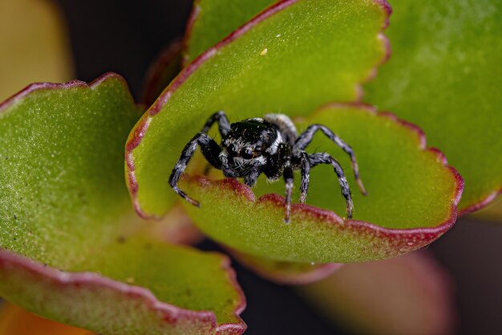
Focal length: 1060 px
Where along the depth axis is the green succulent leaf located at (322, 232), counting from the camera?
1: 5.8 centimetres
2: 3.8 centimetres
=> 2
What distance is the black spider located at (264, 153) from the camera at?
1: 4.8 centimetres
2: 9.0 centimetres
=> 1
